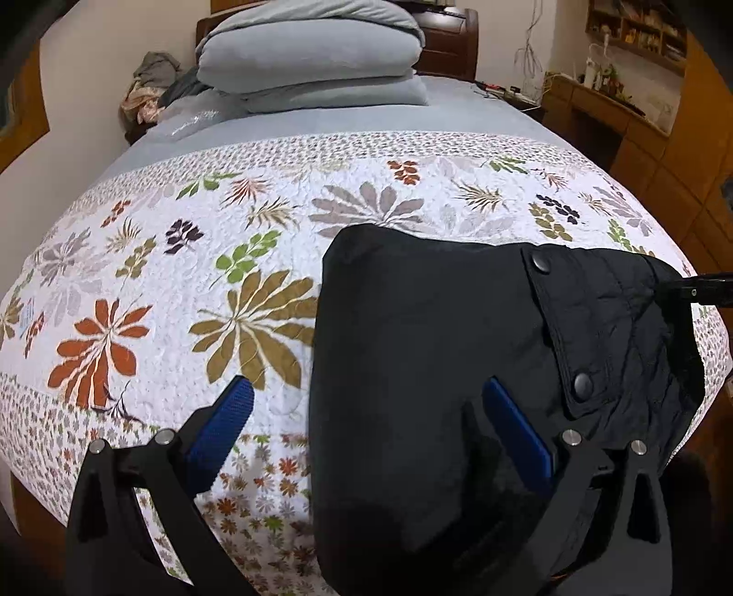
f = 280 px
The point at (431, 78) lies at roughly 124.9 cm from the camera.
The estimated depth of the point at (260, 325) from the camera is 22.7 cm.
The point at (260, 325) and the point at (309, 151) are 42.4 cm apart.
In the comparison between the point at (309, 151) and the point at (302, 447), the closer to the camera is the point at (302, 447).
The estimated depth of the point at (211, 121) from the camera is 65.5 cm.
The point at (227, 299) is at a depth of 24.0 cm.
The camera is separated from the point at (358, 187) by 41.0 cm.
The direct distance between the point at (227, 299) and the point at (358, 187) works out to 27.1 cm.
